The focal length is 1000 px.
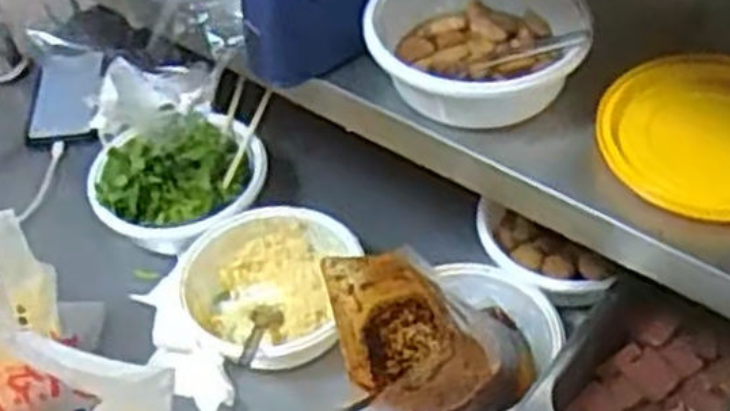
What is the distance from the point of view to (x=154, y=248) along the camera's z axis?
1030 millimetres

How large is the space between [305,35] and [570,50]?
216 mm

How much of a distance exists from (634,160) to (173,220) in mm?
491

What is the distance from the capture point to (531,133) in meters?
0.755

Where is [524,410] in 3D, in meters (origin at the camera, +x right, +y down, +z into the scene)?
(0.126, 0.162, 0.772)

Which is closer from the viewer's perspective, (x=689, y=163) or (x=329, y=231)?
(x=689, y=163)

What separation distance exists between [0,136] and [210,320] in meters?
0.392

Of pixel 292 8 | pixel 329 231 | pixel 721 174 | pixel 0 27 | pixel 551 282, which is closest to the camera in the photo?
pixel 721 174

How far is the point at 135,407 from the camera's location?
76.7 centimetres

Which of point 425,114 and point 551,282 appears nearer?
point 425,114

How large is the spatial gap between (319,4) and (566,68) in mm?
206

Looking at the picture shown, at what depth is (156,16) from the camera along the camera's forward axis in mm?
934

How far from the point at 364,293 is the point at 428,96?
0.180 meters

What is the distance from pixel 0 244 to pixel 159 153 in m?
0.234

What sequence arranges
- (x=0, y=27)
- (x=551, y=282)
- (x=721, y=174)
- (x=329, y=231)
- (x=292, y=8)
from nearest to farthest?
(x=721, y=174)
(x=292, y=8)
(x=551, y=282)
(x=329, y=231)
(x=0, y=27)

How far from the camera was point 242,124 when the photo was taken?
1.071 metres

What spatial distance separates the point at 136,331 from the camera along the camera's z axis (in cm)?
95.9

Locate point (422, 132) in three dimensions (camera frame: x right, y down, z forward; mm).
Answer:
(45, -56, 772)

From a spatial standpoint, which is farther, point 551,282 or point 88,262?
point 88,262

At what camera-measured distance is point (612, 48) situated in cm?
101.4

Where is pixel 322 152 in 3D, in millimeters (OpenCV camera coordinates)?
(-46, -58, 1133)

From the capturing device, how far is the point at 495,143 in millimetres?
749

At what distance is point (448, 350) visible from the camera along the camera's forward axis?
0.720 metres
